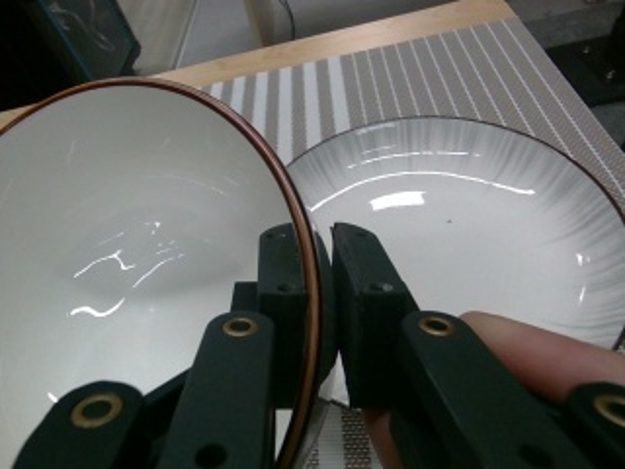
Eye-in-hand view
> Compute the depth of pixel (x=612, y=346) in camera coordinates.
A. 165 millimetres
B. 66 millimetres
C. 104 millimetres
A
> Compute the depth of pixel (x=172, y=325) in camera coordinates.
A. 43 millimetres
B. 85 millimetres
C. 169 millimetres
D. 336 millimetres
C
> Compute the depth of pixel (x=346, y=55) in camera coordinates.
A. 389 millimetres
B. 1879 millimetres
C. 855 millimetres
A
